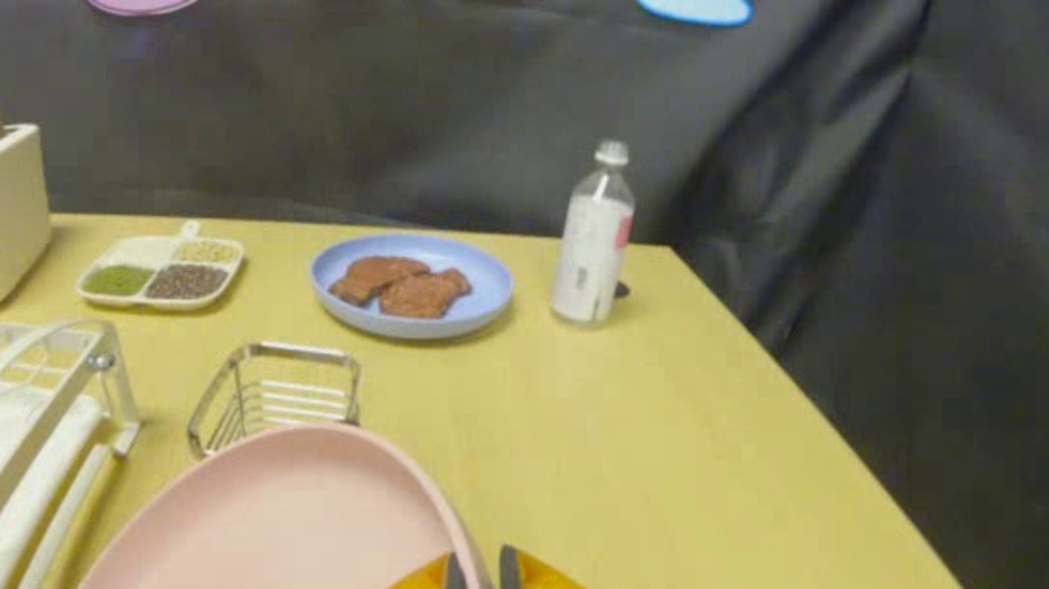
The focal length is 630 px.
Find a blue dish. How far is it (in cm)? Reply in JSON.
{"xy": [449, 253], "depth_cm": 69.1}
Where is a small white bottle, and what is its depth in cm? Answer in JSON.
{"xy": [603, 199], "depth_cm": 57.3}
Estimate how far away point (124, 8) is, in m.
0.676
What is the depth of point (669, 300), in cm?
70.2
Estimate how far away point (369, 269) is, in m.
0.652
